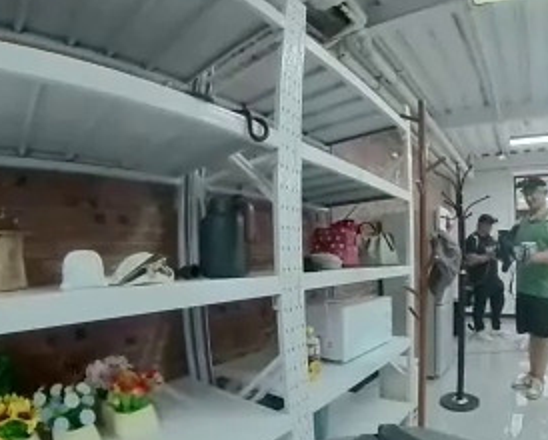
sensor-to-surface at (x=151, y=225) distance - 130 cm
sensor-to-surface at (x=521, y=63) distance - 213 cm
sensor-to-surface at (x=529, y=147) distance - 387 cm
sensor-to-surface at (x=451, y=91) distance - 287 cm
sensor-to-surface at (x=235, y=145) distance - 92 cm
sensor-to-surface at (x=239, y=311) distance - 153 cm
